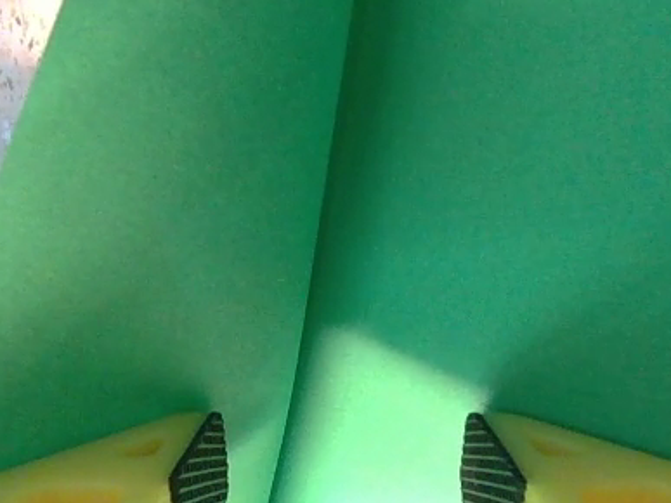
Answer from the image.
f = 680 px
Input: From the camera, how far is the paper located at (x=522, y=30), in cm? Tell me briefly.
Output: Estimated at 7.4 centimeters.
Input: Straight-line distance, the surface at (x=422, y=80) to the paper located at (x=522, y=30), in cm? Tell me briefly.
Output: Around 1.5 centimeters, point to point.
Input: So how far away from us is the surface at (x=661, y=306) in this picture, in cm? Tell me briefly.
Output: I'd say 7.2 centimeters.
